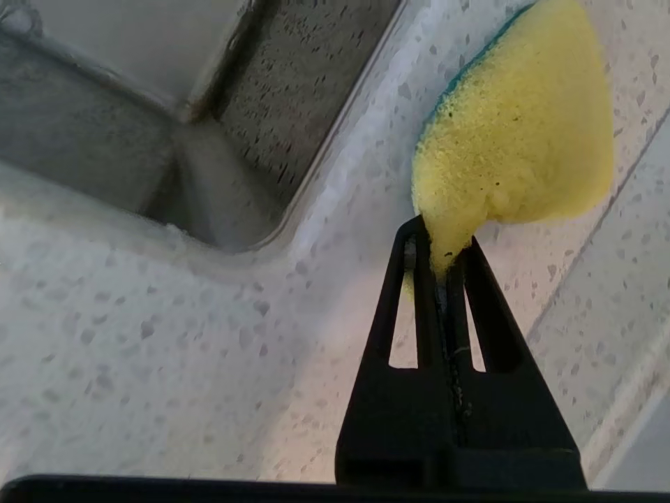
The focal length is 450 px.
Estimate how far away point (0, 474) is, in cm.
11.5
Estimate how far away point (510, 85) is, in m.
0.117
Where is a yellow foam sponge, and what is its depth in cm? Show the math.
Pixel: (512, 163)
Edges: (473, 61), (544, 218)
Apparent size = √((544 − 473)² + (218 − 61)²) = 172 px
Physical size ≈ 4.7 cm
Depth = focal length × physical size ÷ apparent size = 450 × 4.7 ÷ 172 = 12.3 cm
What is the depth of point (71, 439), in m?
0.120
